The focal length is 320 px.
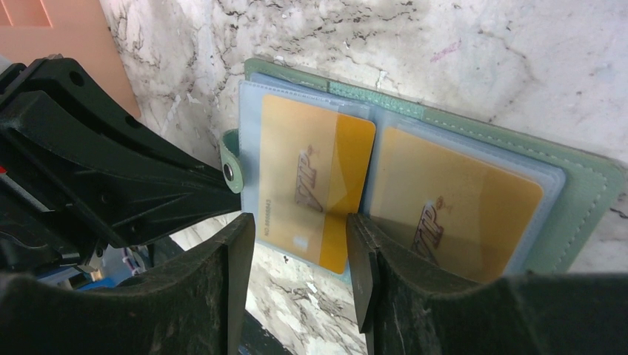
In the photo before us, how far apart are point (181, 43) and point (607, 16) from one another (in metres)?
0.219

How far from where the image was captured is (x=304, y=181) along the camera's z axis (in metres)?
0.156

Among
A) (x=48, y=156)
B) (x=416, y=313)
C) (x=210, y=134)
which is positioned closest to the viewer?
(x=416, y=313)

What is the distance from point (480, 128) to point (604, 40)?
0.036 m

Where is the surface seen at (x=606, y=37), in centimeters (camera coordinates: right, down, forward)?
(7.3, -3.6, 8.0)

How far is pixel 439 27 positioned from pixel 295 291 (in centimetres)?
17.8

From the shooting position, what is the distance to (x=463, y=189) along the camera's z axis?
0.110 m

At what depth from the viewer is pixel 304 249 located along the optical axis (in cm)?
17.5

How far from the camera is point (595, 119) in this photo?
87 mm

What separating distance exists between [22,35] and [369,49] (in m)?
0.282

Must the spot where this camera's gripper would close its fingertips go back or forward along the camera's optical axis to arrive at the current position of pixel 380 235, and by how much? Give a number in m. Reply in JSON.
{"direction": "back", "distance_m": 0.039}

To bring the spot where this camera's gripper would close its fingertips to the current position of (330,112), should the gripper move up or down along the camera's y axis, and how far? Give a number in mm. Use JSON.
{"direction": "up", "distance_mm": 47}

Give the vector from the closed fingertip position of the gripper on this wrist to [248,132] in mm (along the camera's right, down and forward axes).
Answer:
(-28, -43, 14)

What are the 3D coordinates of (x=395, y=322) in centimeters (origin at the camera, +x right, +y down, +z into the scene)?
(1.6, 3.0, 6.6)

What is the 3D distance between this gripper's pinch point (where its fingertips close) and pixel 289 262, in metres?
0.073

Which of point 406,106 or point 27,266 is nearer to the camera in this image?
point 406,106

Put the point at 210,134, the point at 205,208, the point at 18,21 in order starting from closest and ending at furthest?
the point at 205,208 → the point at 210,134 → the point at 18,21

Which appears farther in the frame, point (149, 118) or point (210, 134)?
point (149, 118)

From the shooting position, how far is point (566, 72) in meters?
0.087

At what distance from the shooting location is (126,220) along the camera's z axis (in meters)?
0.182

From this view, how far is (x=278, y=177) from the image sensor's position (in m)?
0.164

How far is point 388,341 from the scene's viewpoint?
0.072 metres

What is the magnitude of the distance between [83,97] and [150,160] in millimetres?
42

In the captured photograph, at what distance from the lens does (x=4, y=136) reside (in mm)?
129

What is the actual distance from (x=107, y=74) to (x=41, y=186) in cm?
18.2

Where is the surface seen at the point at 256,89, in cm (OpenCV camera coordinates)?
(-2.8, -4.3, 15.2)

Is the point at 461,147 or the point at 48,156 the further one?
the point at 48,156
